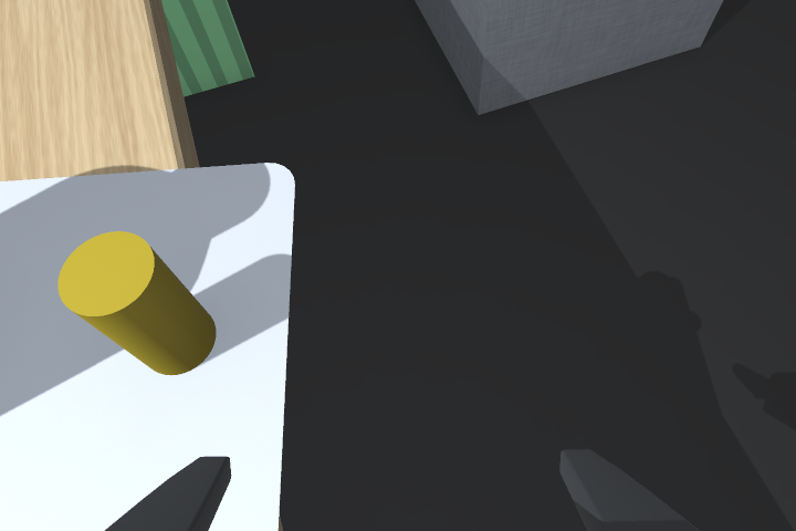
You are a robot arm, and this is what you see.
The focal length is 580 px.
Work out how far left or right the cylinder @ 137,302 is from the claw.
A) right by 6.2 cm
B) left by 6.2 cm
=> B
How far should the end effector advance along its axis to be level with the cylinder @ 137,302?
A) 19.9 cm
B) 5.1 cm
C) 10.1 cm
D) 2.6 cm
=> D
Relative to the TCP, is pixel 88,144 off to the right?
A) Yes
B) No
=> B
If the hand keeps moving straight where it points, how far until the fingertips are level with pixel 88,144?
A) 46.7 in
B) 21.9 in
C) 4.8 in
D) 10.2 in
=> C
